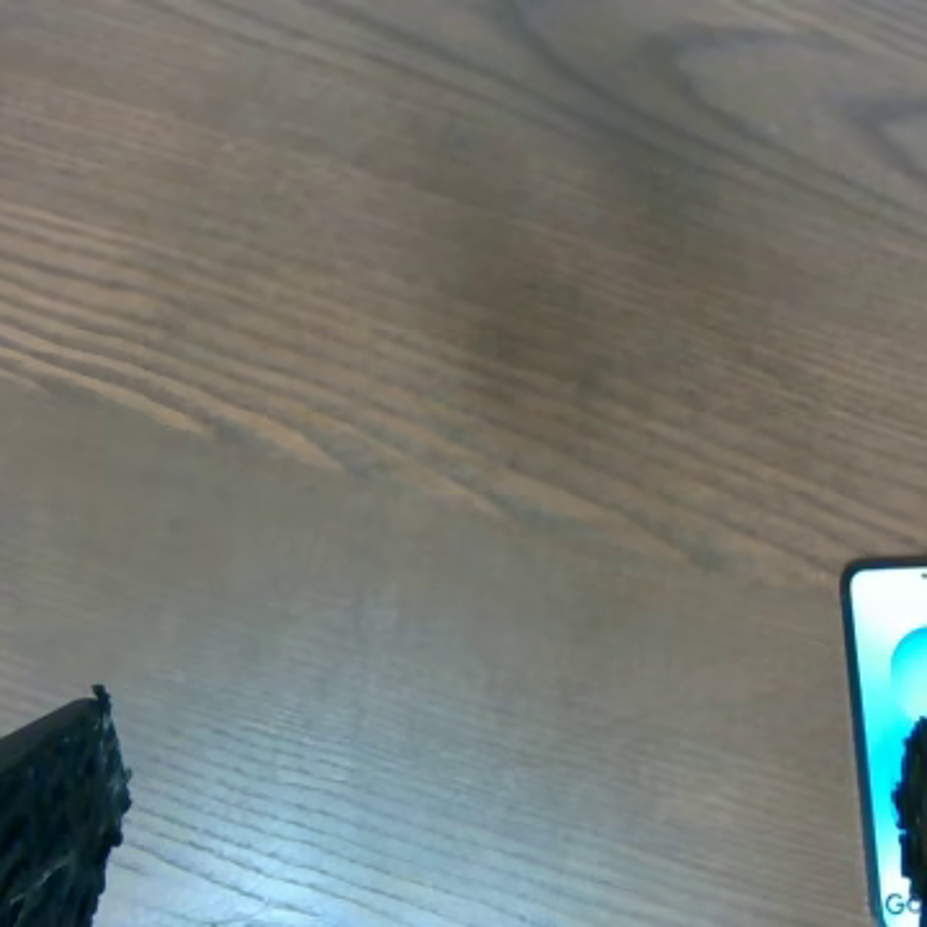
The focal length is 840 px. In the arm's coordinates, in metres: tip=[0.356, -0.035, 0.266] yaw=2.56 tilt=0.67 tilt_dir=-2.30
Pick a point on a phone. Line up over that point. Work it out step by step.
Phone: at (923, 603)
Where the gripper would land: (444, 670)
Offset right in the image ~ 0.216 m
Offset up in the image ~ 0.031 m
Image right, in the arm's axes = (cos(yaw), sin(yaw)) = (cos(2.56), sin(2.56)) = (-0.836, 0.549)
Image up, in the arm's axes = (-sin(yaw), cos(yaw)) = (-0.549, -0.836)
Move = offset right * image right + offset up * image up = 0.216 * (-0.836, 0.549) + 0.031 * (-0.549, -0.836) = (-0.198, 0.093) m
New position = tip + move = (0.356, -0.035) + (-0.198, 0.093) = (0.158, 0.058) m
Distance to move = sqrt((-0.198)**2 + 0.093**2) = 0.219 m
Lined up before the move (within 0.02 m)? 0.219 >= 0.02, so no
